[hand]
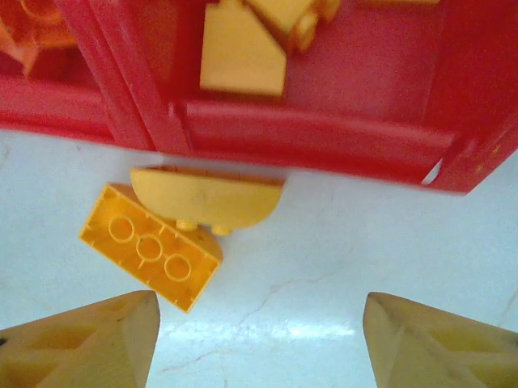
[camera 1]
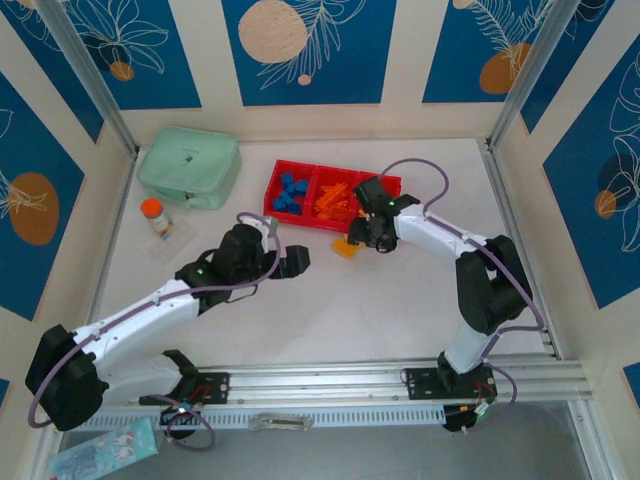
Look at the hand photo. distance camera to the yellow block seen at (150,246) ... 14.8 cm
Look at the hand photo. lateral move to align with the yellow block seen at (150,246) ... 5.2 cm to the left
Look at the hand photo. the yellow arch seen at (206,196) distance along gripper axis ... 4.5 cm
